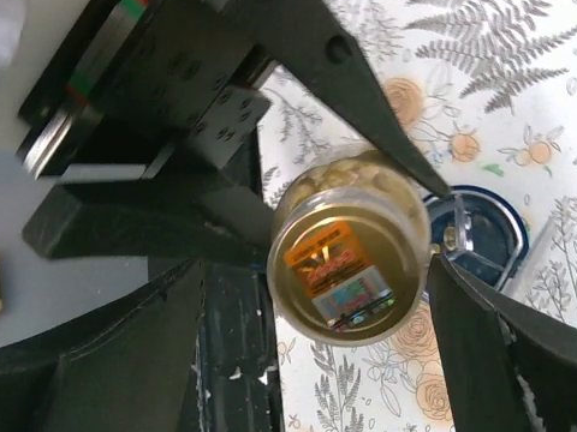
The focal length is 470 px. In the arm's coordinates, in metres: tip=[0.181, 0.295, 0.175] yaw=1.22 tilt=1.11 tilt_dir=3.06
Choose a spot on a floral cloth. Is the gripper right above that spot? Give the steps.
Floral cloth: pixel (543, 97)
Spot straight below the gripper: (317, 268)
Error right in the image ≈ 0.061 m
Error up in the image ≈ 0.103 m
Image right, in the arm's axes = (cos(yaw), sin(yaw)) = (cos(1.22), sin(1.22)) = (0.344, 0.939)
Image up, in the arm's axes = (-sin(yaw), cos(yaw)) = (-0.939, 0.344)
Move = error right × image right + error up × image up = 0.061 × (0.344, 0.939) + 0.103 × (-0.939, 0.344) = (-0.076, 0.093) m
Goal = tip + move = (0.181, 0.295) + (-0.076, 0.093) = (0.105, 0.388) m
Distance to move = √((-0.076)² + 0.093²) = 0.120 m
Lined up (within 0.02 m)? 0.120 ≥ 0.02, so no
